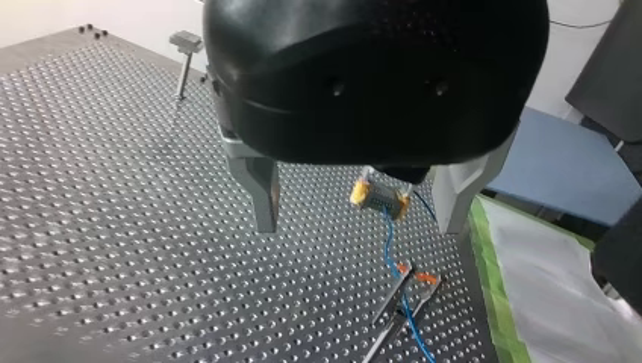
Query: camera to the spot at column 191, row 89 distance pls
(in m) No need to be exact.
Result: 0.84 meters.
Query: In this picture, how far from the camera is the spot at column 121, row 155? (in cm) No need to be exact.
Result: 60 centimeters.
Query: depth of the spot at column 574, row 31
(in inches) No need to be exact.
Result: 56 inches.
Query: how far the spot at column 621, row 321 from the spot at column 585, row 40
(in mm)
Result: 1001 millimeters.
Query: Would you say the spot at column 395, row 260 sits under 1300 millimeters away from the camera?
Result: Yes.
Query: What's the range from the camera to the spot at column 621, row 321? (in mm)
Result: 798 millimeters.
